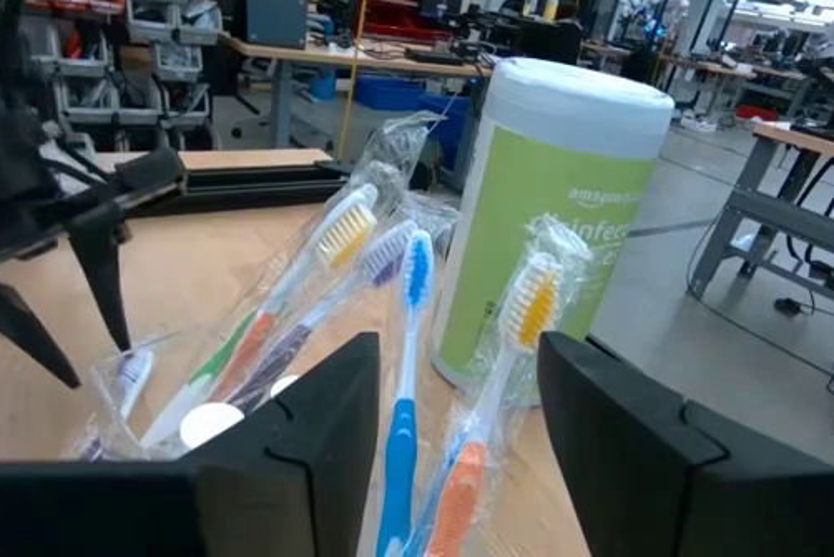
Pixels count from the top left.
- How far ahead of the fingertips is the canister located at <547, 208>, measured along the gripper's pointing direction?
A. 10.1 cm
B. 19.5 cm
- B.
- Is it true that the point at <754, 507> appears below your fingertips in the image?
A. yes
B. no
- A.
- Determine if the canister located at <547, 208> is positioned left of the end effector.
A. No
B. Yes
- A.
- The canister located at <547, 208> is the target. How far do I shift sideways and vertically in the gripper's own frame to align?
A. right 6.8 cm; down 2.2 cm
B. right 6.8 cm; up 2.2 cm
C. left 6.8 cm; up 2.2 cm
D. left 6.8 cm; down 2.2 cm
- A.
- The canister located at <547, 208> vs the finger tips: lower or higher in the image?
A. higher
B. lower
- A.
